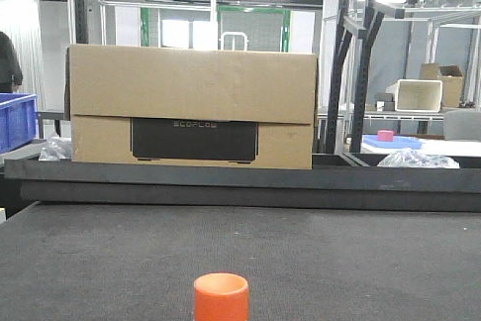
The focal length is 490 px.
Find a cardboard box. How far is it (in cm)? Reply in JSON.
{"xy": [165, 106], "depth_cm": 88.7}
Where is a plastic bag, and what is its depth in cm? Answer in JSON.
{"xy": [405, 158], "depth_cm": 159.9}
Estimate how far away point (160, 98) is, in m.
0.88
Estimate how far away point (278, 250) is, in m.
0.70
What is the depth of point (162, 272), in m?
0.61
